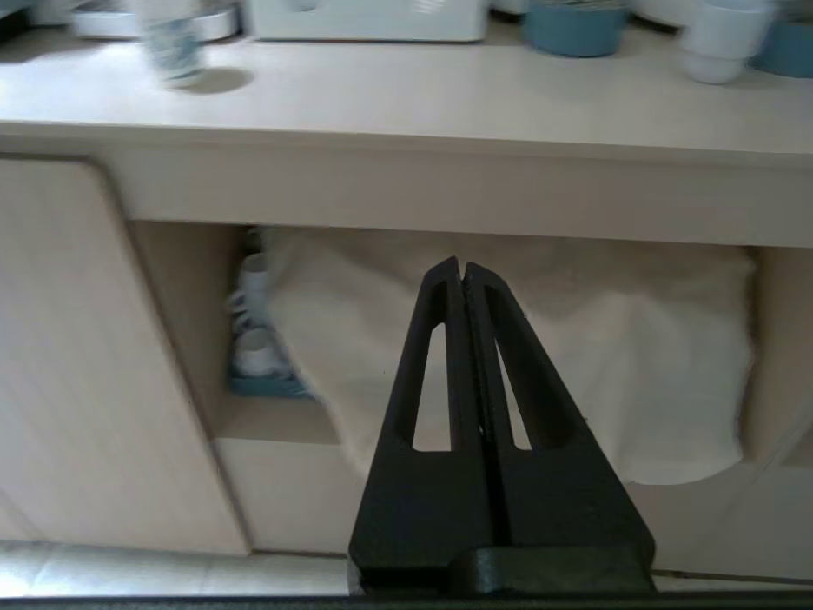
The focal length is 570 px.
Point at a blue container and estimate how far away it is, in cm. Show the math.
Pixel: (576, 17)
Endpoints: (526, 16), (623, 29)
Span in pixels = sqrt((623 - 526)**2 + (29 - 16)**2) = 98 px
Physical span ~ 11.1 cm
Distance from the camera = focal length * physical span / span in pixels = 570 * 11.1 / 98 = 64.6 cm
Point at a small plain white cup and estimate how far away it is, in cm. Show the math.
Pixel: (727, 30)
Endpoints: (691, 21), (767, 30)
Span in pixels = sqrt((767 - 691)**2 + (30 - 21)**2) = 77 px
Physical span ~ 7.3 cm
Distance from the camera = focal length * physical span / span in pixels = 570 * 7.3 / 77 = 54.0 cm
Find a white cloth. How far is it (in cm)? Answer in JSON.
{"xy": [634, 307], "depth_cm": 75.7}
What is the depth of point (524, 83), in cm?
58.6
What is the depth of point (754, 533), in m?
0.942
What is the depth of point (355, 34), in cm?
66.6
